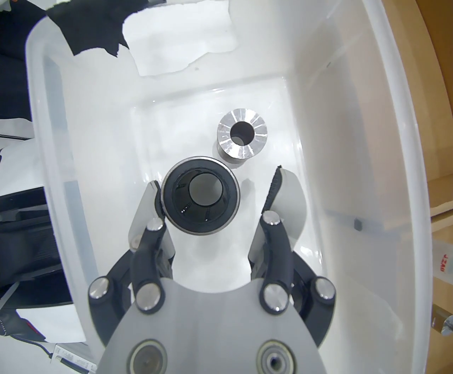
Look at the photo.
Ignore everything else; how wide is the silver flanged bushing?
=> around 3.8 cm
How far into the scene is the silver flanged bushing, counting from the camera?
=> around 13.2 cm
